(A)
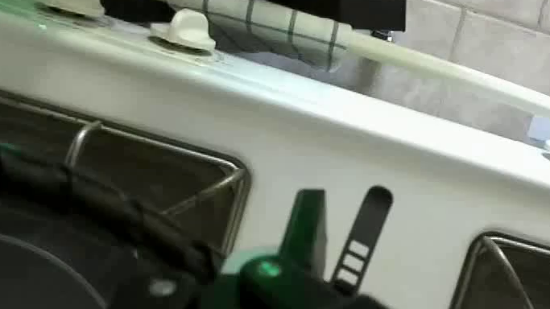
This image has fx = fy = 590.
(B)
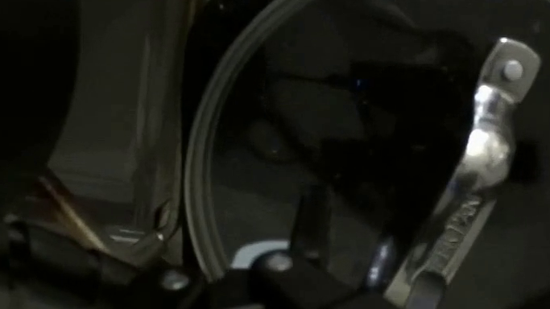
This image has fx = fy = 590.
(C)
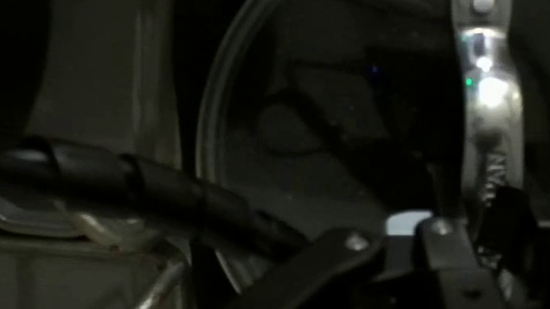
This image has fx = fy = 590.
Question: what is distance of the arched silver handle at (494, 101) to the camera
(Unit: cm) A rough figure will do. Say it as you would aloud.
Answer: Sixteen centimetres

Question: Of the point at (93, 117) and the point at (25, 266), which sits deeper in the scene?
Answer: The point at (25, 266)

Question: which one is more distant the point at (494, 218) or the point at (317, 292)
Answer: The point at (494, 218)

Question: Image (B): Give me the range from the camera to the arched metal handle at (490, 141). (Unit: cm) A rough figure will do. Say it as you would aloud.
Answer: Eighteen centimetres

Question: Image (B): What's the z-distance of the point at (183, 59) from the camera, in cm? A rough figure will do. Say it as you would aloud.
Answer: Twenty-three centimetres

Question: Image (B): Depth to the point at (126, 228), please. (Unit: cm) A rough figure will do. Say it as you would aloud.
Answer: Twenty-five centimetres

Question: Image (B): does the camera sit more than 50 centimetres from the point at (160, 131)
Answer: No

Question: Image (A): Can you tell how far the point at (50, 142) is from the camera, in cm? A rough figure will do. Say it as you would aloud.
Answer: Forty-four centimetres

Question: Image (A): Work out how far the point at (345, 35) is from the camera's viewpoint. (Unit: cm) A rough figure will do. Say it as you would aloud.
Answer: Forty-eight centimetres

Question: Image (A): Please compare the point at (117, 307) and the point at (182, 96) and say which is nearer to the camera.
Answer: The point at (117, 307)

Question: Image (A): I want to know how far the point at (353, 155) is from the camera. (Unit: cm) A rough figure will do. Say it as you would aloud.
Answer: Forty-two centimetres

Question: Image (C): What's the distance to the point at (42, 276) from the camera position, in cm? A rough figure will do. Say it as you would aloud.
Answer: Twenty-seven centimetres

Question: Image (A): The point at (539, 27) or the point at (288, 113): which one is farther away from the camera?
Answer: The point at (539, 27)

